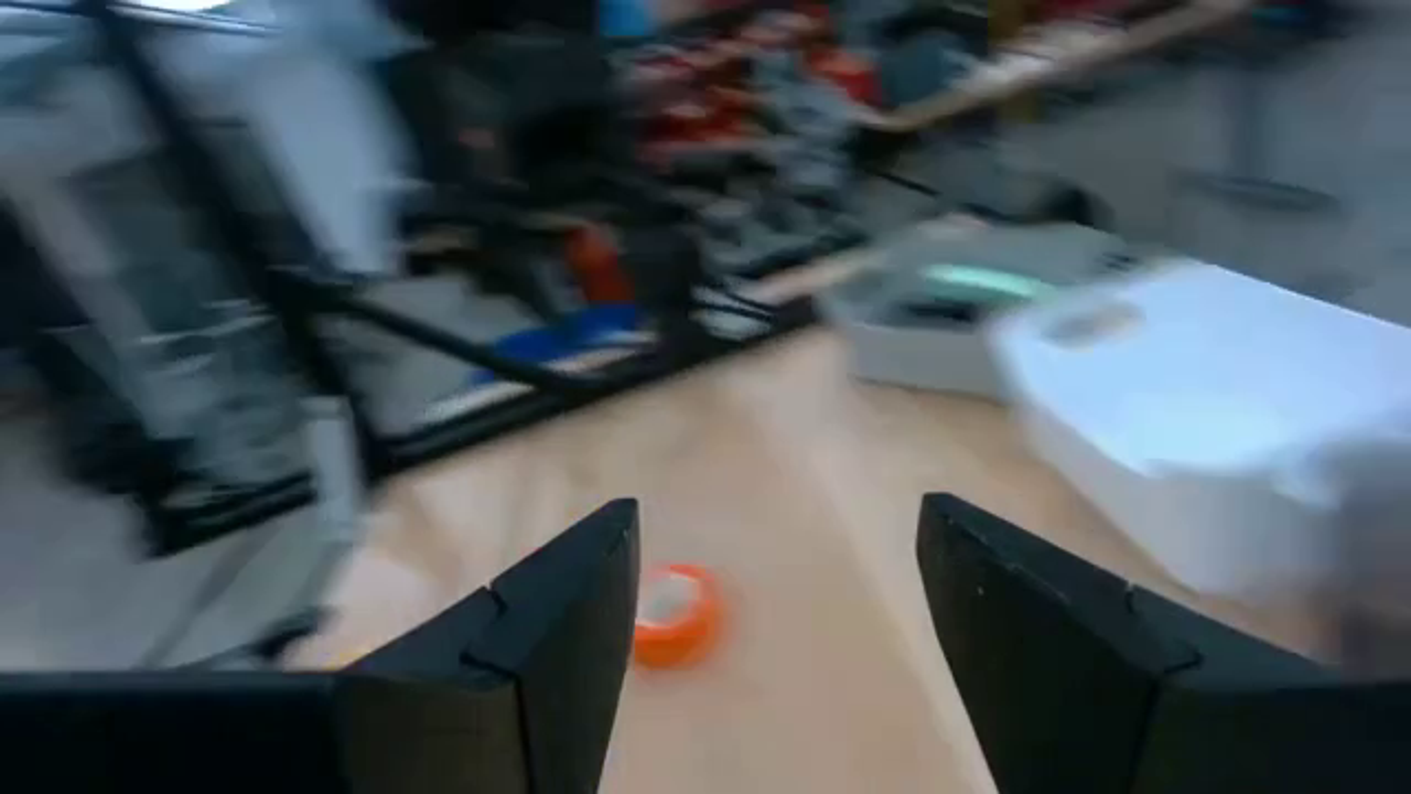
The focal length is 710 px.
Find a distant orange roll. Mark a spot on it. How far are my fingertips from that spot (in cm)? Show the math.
Where the fingertips would meet: pixel (775, 520), depth ≈ 10.9 cm
Distant orange roll: pixel (675, 618), depth ≈ 39.9 cm
Forward = object depth − fingertip depth = 39.9 − 10.9 = 29.0 cm
Right of the fingertips ≈ -2.8 cm
Down from the fingertips ≈ 10.5 cm
Total distance = √(forward² + right² + down²) = √(29.0² + (-2.8)² + 10.5²) = 31.0 cm
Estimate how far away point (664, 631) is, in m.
0.393
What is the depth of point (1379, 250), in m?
2.148
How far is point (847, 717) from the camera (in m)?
0.336
